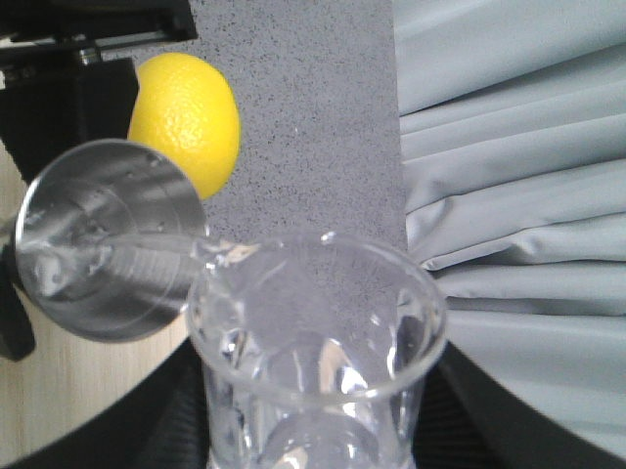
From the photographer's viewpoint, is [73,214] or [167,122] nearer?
[73,214]

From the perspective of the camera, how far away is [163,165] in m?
0.115

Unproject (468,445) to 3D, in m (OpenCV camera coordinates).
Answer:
(0.023, 0.034, 0.073)

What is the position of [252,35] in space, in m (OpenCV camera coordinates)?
(-0.051, -0.151, 0.385)

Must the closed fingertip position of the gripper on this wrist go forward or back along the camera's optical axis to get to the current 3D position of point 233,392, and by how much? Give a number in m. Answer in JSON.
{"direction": "back", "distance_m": 0.033}

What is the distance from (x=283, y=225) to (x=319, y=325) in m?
0.284

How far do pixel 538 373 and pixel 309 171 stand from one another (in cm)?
31.6

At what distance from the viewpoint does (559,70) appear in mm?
489

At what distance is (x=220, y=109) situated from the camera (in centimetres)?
24.1

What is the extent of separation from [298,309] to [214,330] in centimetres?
2.0

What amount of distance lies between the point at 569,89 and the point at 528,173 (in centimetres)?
8.9

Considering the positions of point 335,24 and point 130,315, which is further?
point 335,24

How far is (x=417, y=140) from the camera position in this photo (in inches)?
22.14

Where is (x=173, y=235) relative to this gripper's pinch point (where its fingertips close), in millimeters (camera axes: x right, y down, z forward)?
(-38, -29, 8)

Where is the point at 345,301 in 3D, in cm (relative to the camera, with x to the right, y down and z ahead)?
(0.7, 1.8, 11.2)

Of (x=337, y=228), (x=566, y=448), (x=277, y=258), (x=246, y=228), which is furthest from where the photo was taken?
(x=337, y=228)

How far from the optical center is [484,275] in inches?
19.75

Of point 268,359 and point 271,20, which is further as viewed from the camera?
point 271,20

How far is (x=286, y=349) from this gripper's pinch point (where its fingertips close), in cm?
0.8

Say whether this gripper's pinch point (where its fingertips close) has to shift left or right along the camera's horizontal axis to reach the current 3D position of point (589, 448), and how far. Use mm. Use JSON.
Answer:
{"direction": "right", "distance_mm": 36}

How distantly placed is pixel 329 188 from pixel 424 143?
165mm

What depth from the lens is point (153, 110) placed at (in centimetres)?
22.5

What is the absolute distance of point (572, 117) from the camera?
45.2 cm

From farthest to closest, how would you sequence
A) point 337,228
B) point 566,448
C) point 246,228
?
point 337,228
point 246,228
point 566,448

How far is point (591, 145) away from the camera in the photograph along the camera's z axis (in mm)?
444

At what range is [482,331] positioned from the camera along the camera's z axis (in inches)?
19.93

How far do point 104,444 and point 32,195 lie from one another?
50mm
